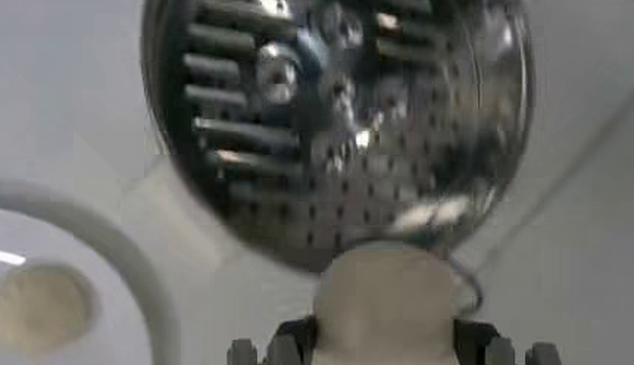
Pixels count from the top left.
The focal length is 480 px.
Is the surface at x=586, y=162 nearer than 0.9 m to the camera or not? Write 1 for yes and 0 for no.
1
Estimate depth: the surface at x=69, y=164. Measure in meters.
Roughly 0.494 m.
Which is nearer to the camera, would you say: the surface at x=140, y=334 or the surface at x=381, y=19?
The surface at x=381, y=19 is nearer the lens.
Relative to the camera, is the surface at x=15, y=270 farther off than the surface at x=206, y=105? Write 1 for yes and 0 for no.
1
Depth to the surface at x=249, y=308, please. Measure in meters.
The camera is 0.541 m from the surface at x=249, y=308.
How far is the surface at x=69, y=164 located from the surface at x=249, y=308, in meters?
Approximately 0.233 m.
